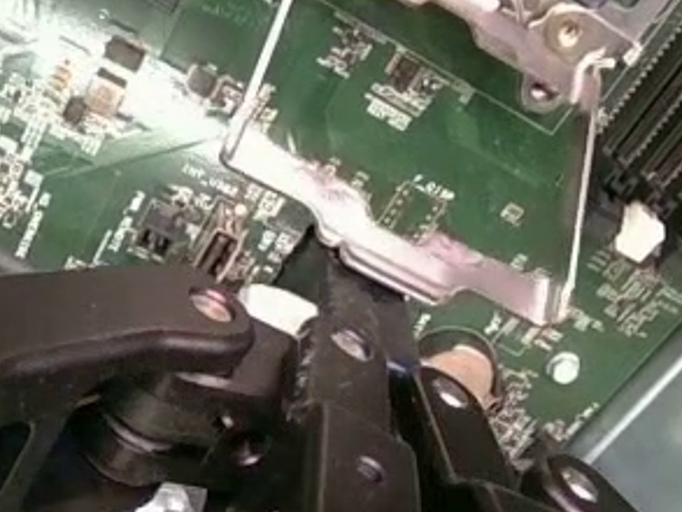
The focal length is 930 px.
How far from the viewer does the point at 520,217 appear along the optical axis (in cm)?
20.6

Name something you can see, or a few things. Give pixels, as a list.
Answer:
- cpu cover [408,247]

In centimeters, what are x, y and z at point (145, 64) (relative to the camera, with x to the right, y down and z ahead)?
(-3.9, -3.8, 18.7)

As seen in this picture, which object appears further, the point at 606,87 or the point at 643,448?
the point at 643,448

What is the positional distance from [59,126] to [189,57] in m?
0.03

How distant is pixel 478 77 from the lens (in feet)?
0.63

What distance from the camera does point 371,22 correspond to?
185 mm

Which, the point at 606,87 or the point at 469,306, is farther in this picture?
the point at 469,306

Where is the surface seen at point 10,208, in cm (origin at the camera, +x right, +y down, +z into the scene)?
(-7.3, -1.1, 20.0)

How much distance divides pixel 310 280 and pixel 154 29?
6.6 cm

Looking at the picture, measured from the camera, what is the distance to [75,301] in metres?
0.10

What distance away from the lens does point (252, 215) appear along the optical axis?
203mm

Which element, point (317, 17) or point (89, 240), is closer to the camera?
point (317, 17)

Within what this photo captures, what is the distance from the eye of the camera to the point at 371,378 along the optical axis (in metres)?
0.12

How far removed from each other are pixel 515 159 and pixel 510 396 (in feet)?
0.20

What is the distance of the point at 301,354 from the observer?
12.1 centimetres

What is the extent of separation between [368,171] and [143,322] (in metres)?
0.10

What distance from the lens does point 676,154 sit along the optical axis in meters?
0.20
